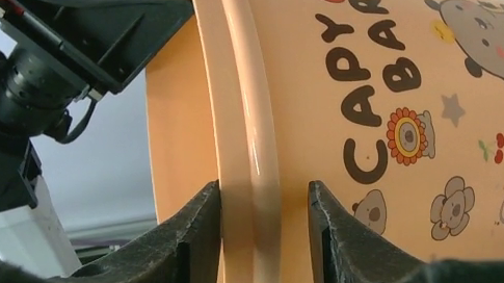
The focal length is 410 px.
Input: lateral offset of the orange container at (438,103) from the gripper fingers? Report lengths in millimeters. Digits only. Use signs: + is right.
Output: +75
Input: How much further along its pointing direction must the tool tip go to reach the level of the orange container at (438,103)? Report lengths in millimeters. Digits only.
Output: 47
